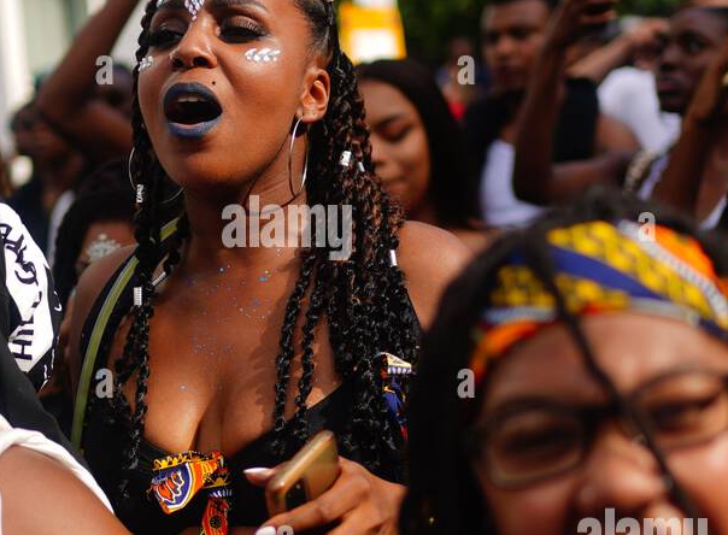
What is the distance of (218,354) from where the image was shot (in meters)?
2.80

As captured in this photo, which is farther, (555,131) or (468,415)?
(555,131)

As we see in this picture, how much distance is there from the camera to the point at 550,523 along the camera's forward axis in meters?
1.58

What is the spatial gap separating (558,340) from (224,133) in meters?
1.33

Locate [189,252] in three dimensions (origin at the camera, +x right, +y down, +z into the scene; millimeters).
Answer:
(-373, -32, 3024)

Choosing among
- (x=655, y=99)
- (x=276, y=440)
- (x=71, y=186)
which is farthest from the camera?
(x=655, y=99)

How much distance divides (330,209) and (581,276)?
4.57 feet

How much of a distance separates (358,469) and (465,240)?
2.20 meters

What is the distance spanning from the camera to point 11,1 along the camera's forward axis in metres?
10.9

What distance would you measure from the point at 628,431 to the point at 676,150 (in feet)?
11.5

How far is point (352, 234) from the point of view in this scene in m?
2.97

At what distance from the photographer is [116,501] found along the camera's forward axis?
2.67 metres

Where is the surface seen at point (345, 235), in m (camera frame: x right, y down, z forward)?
(-0.04, -0.07, 2.95)

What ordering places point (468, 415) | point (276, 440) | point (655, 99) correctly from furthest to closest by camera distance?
point (655, 99), point (276, 440), point (468, 415)

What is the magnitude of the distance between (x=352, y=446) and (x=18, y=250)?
0.76 m

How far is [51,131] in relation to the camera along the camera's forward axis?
20.1 ft

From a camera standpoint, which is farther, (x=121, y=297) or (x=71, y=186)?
(x=71, y=186)

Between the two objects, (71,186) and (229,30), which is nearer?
(229,30)

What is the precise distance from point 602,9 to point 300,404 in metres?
2.57

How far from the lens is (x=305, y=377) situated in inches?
107

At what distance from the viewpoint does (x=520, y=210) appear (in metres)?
6.21

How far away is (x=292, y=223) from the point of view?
117 inches

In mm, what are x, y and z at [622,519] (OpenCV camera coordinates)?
(278, 272, 1543)
